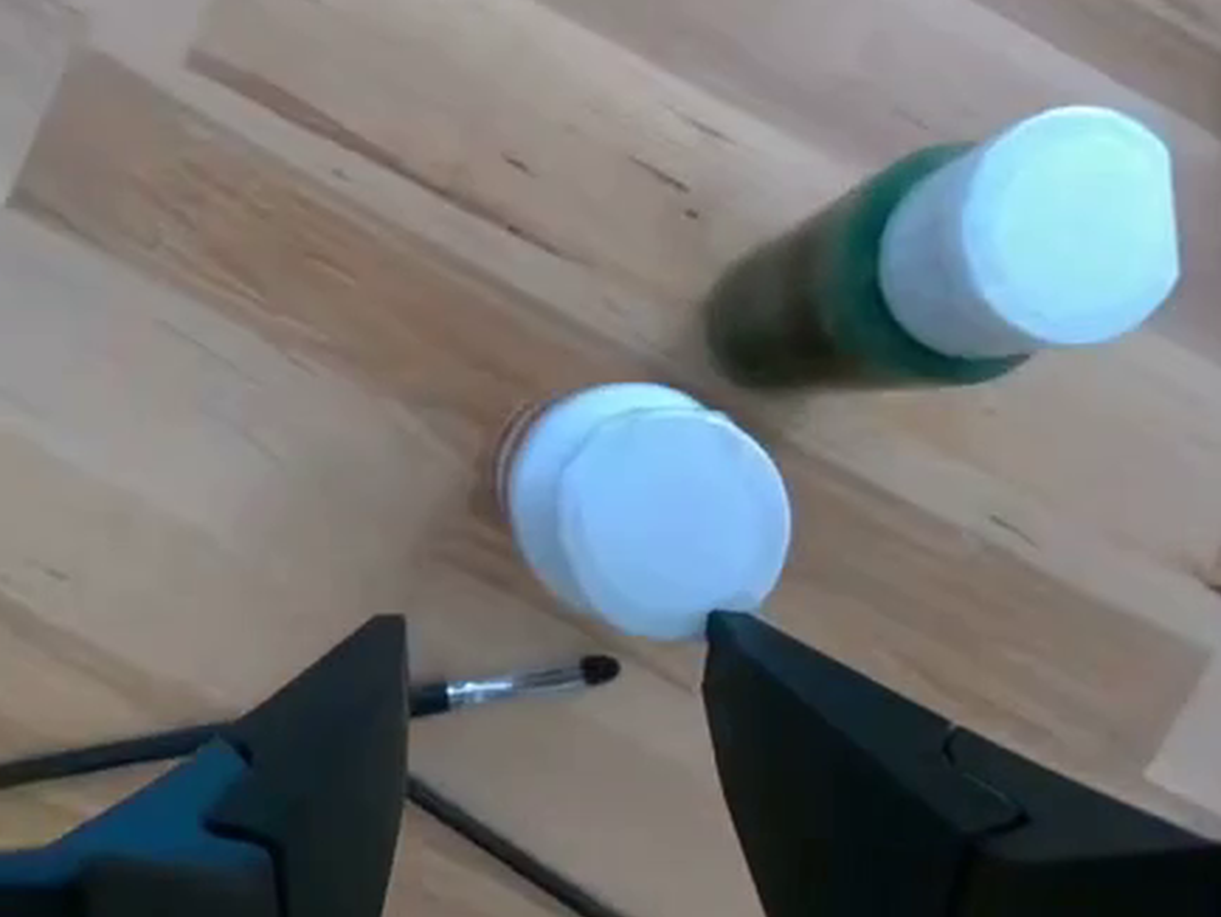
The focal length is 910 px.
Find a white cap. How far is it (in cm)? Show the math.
Location: (1033, 234)
Edge pixels: (1011, 127), (1044, 347)
Span in pixels = sqrt((1044 - 1011)^2 + (347 - 127)^2) = 222 px
Real span ≈ 2.6 cm
Depth = focal length * real span / span in pixels = 910 * 2.6 / 222 = 10.7 cm
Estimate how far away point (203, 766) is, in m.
0.067
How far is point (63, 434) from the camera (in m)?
0.202
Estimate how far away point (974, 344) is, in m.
0.116
